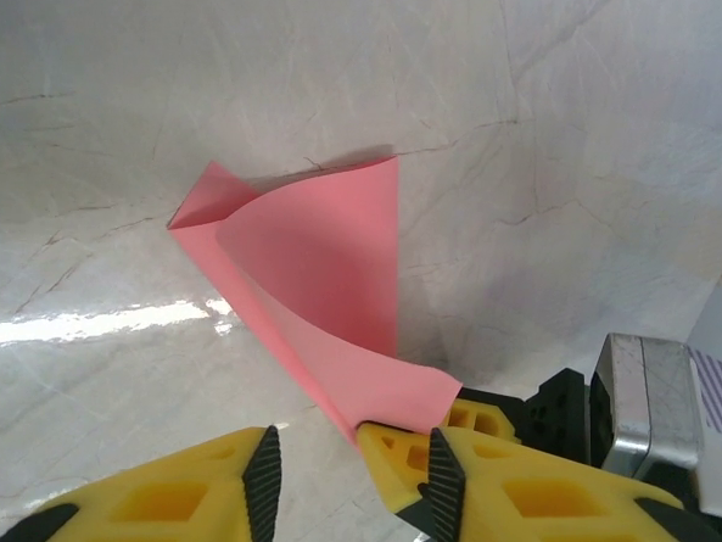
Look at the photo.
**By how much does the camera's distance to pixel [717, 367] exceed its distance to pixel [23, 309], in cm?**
About 49.3 centimetres

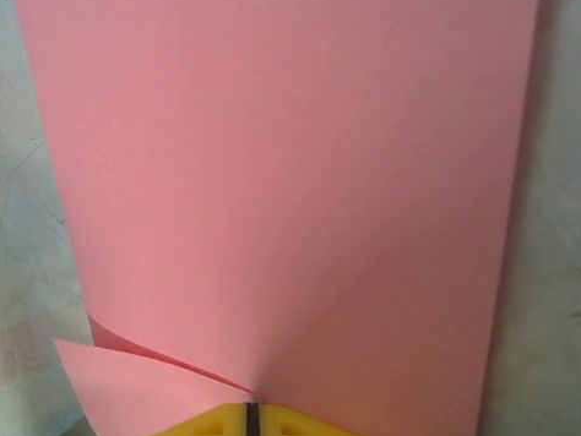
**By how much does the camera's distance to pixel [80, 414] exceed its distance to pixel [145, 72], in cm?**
About 7.1 centimetres

